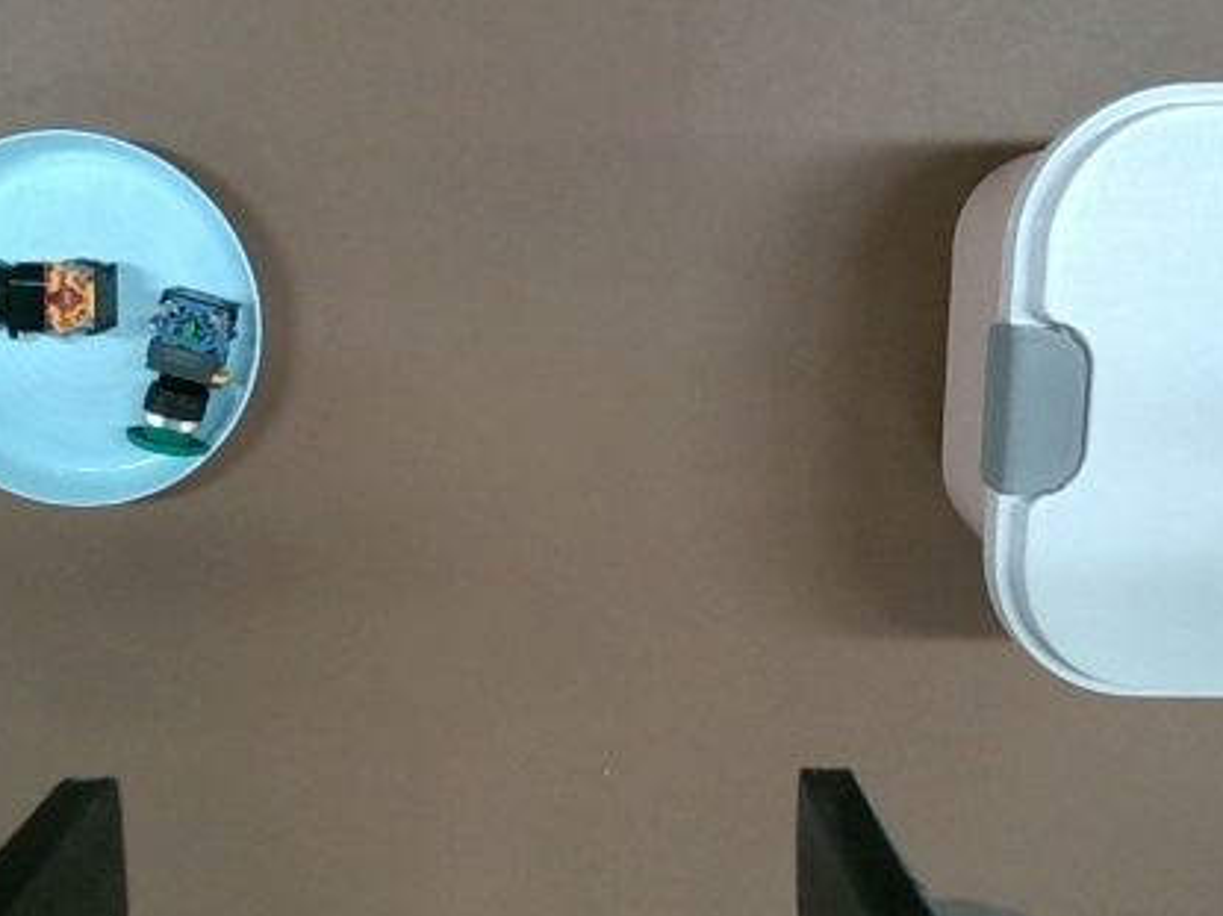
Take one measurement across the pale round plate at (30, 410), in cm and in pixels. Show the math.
True span ≈ 18.4 cm
Edge pixels: (72, 134), (72, 505)
Apparent span = 505 − 134 = 371 px
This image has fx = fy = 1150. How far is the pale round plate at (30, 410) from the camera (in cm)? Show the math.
Depth = focal length × true span / apparent span = 1150 × 18.4 / 371 = 57.0 cm
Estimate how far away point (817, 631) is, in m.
0.601
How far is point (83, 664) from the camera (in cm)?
60.3
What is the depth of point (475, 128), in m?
0.558
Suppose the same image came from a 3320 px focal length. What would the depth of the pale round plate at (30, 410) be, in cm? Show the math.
Depth = focal length × true span / apparent span = 3320 × 18.4 / 371 = 164.7 cm
